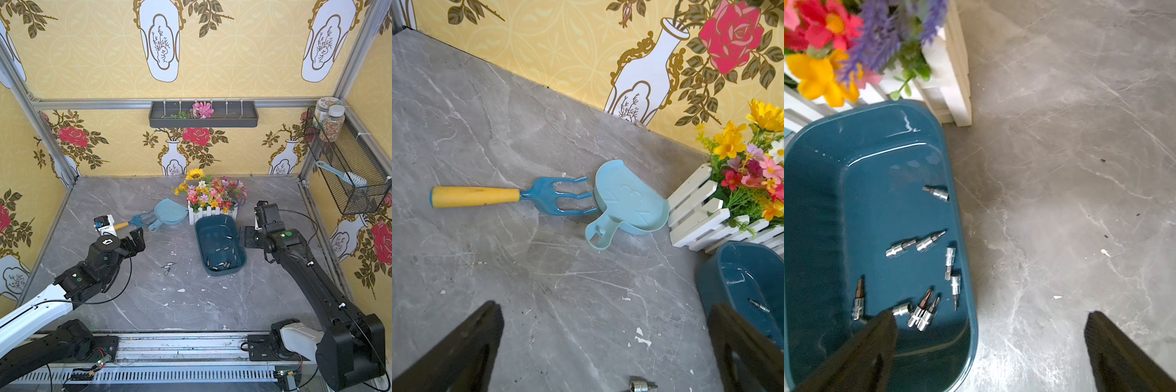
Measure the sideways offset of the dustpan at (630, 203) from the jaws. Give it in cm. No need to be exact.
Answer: Right by 5 centimeters
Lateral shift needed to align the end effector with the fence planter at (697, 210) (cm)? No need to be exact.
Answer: Right by 15 centimeters
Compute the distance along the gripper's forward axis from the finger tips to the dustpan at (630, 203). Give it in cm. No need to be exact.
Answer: Approx. 28 centimeters
